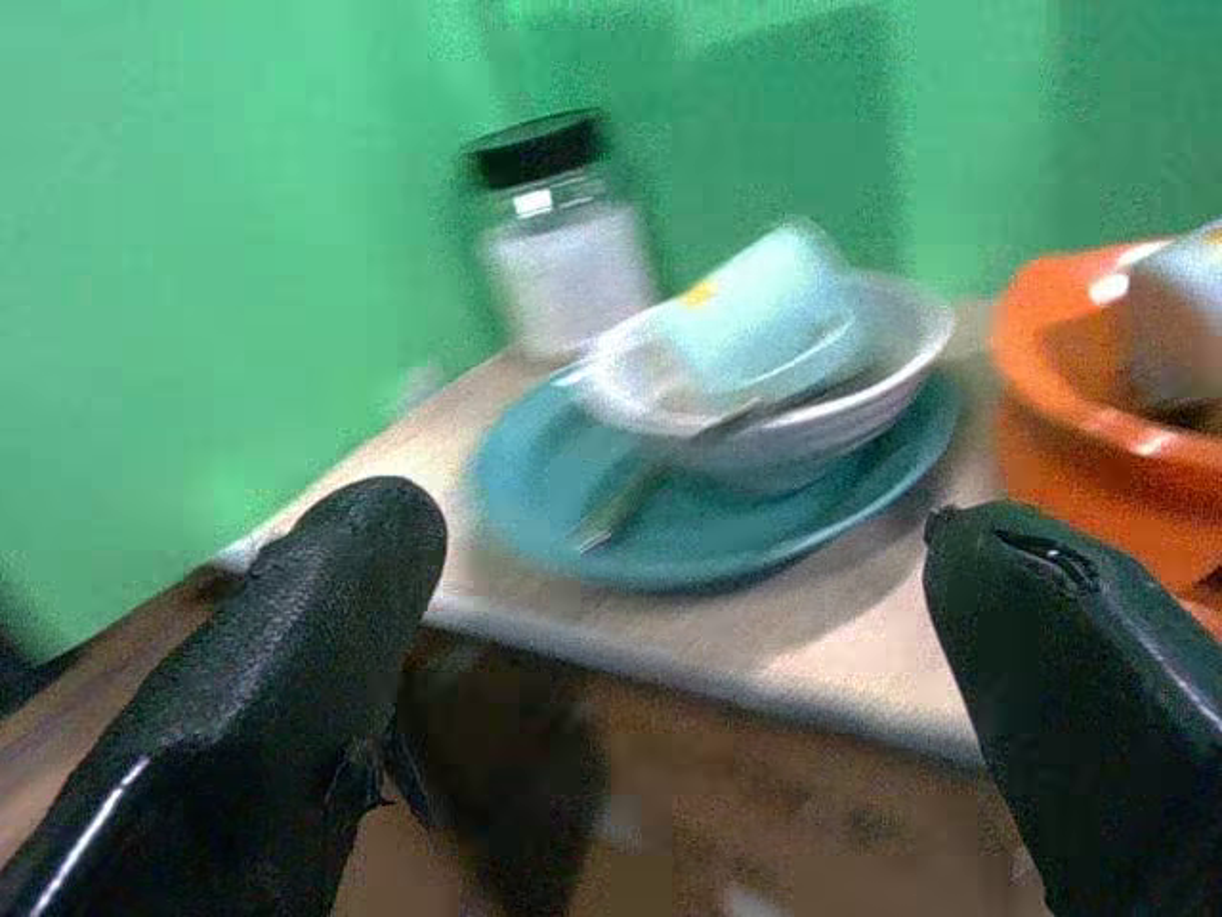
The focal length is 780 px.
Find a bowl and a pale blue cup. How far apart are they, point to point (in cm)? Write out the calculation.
Bowl: pixel (631, 386), depth ≈ 34.3 cm
Pale blue cup: pixel (766, 329), depth ≈ 31.2 cm
Offset in the image plane ≈ 5.7 cm
Depth offset = 34.3 - 31.2 = 3.1 cm
Straight-line distance = sqrt(offset in the image plane^2 + depth offset^2) = sqrt(5.7^2 + 3.1^2) = 6.5 cm
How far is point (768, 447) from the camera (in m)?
0.291
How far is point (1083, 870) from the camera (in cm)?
6.9
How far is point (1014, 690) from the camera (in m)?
0.079
